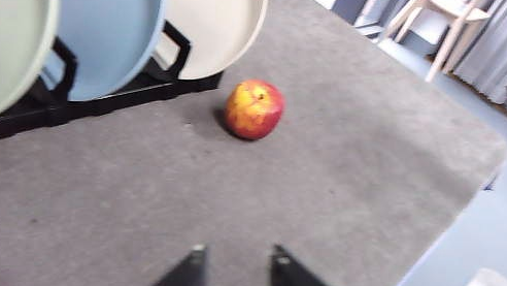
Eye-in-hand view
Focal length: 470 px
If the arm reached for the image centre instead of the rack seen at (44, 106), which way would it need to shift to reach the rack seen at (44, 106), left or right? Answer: Left.
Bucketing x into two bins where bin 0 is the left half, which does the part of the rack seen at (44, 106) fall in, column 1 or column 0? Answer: Column 0.
